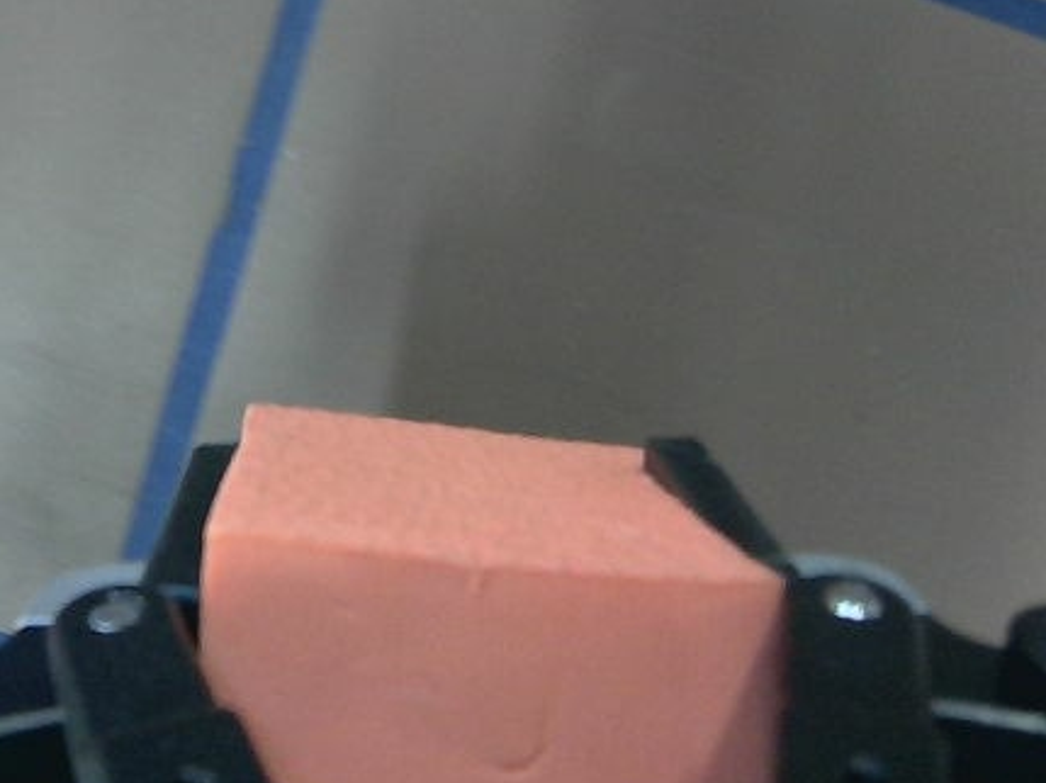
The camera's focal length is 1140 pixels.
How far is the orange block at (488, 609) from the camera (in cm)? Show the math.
Physical size ≈ 5.6 cm
Edge pixels: (203, 609), (782, 609)
Size in pixels = 782 - 203 = 579 px
Distance = focal length * physical size / size in pixels = 1140 * 5.6 / 579 = 11.0 cm
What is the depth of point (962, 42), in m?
0.294
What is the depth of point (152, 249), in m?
0.293
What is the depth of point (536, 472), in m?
0.152
